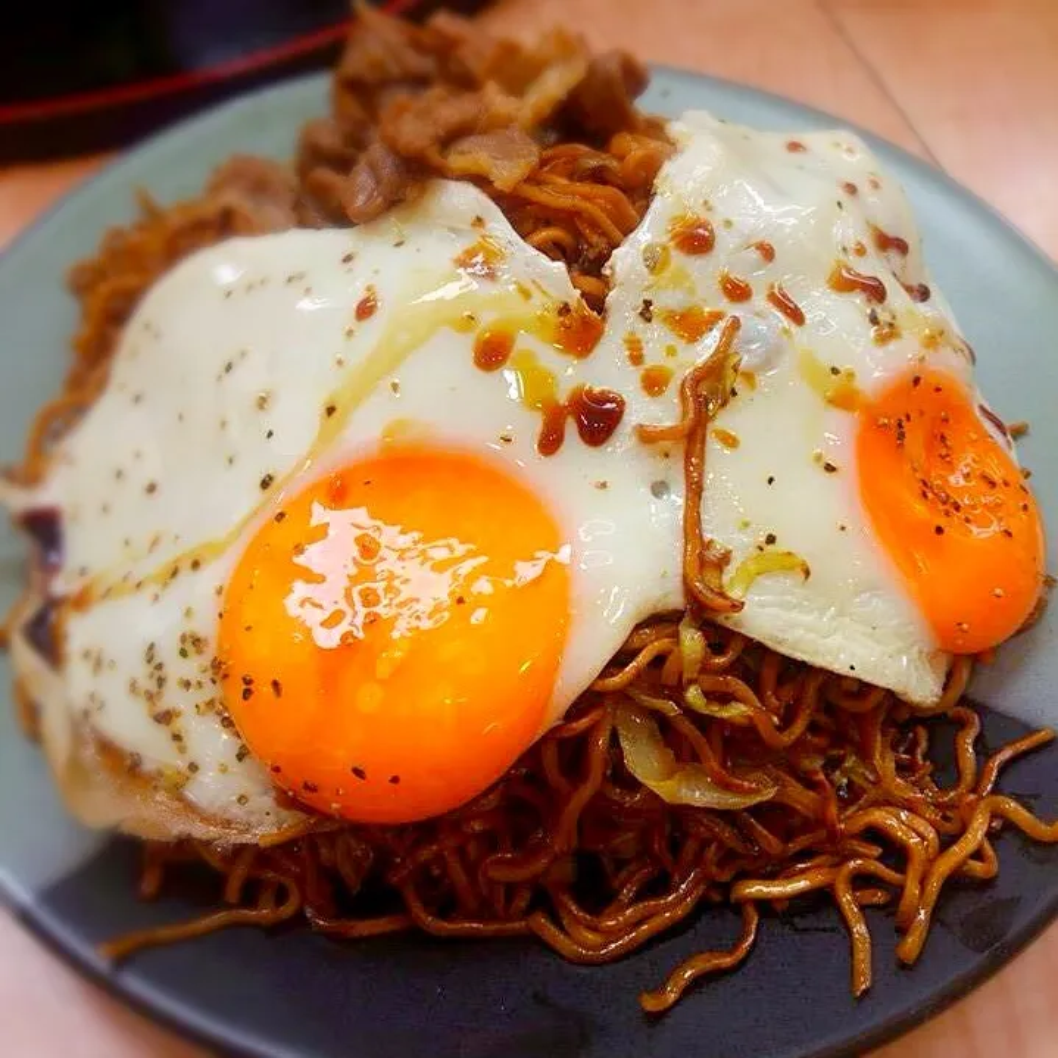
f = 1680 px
[request] Looking at this photo, what's the depth of the spot at pixel 321,609 in centimeters? Return JSON.
[reply] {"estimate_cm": 19.3}
[request] Give the depth of the egg yolk at 396,634 relative to the camera. Measure in centimeters. Return JSON.
[reply] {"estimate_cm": 19.1}
[request] Estimate the distance from the camera to the sliced onion at 671,771. Measure in centimeters. Return JSON.
[reply] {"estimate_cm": 20.3}
[request] Let me know the depth of the fried egg at 833,409. Measure in centimeters. Return JSON.
[reply] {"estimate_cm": 20.1}
[request] Could you estimate how far the egg white at 409,373 is from the camera in centimeters? Return JSON.
[reply] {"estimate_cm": 20.1}
[request] Work out how far the spot at pixel 127,798 is from the camera's viewpoint. Measure in centimeters. Return JSON.
[reply] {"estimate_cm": 20.9}
[request] Estimate how far from the lens the spot at pixel 165,487 is. Measure in centimeters. Return JSON.
[reply] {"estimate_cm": 22.1}
